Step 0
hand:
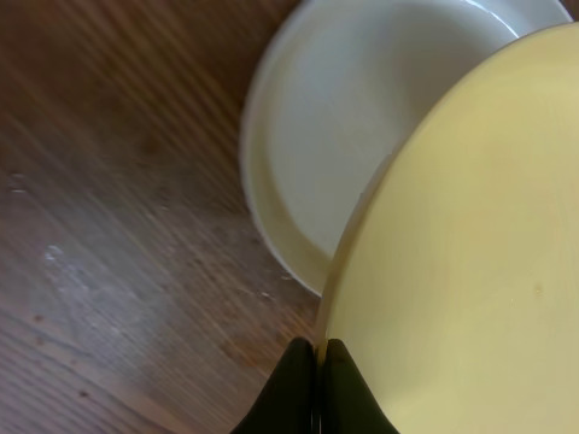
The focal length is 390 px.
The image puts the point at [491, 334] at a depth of 4.8 in.
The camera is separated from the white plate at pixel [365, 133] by 8.3 in.
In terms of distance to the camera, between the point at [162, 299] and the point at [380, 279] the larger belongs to the point at [162, 299].
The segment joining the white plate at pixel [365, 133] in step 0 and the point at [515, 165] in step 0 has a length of 4.1 in.
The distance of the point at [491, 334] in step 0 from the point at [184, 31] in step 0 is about 7.1 in.
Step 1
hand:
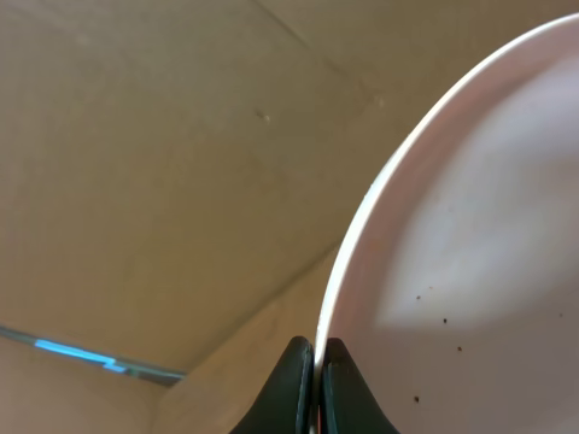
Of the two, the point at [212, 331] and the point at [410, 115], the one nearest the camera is the point at [410, 115].
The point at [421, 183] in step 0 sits 4.1 in from the camera.
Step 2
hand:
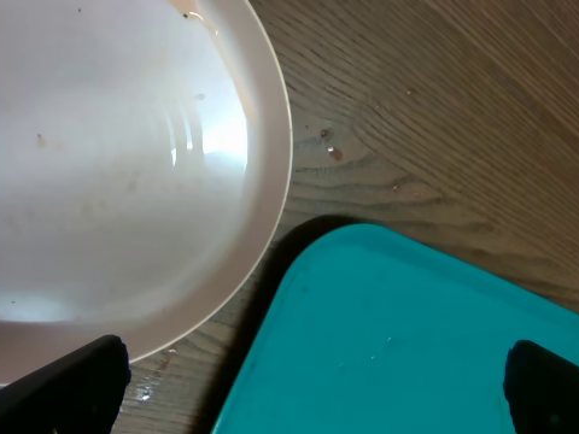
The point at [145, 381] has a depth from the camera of 8.2 in.
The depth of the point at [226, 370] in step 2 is 8.8 in.
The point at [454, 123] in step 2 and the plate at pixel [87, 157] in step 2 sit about 8.1 in from each other.
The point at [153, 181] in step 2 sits 7.3 in from the camera.
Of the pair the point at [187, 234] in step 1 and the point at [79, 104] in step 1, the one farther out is the point at [187, 234] in step 1.
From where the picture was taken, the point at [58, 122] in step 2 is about 6.6 in away.
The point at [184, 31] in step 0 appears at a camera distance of 7.3 in.
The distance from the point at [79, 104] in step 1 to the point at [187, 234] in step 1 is 9.3 in.
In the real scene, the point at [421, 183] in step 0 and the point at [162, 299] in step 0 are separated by 6.8 in, point to point.
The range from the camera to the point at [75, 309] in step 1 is 29.9 in.
